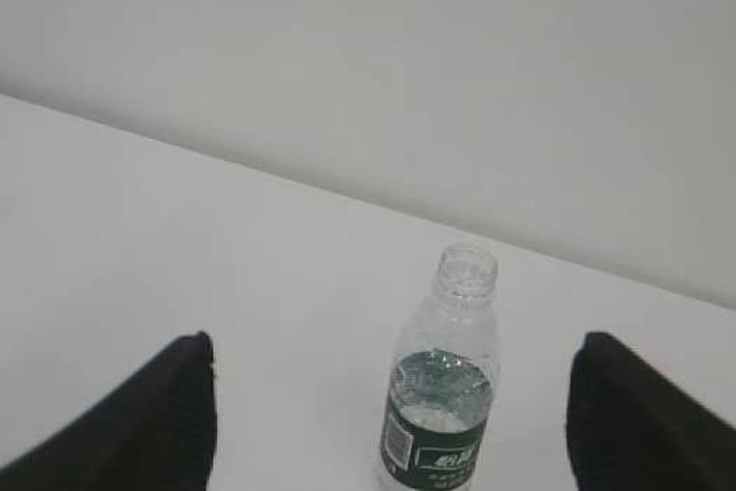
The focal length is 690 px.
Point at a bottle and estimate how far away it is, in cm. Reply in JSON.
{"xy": [443, 379], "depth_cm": 36.1}
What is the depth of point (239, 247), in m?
0.611
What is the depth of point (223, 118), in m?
0.730
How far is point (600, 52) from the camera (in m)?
0.564
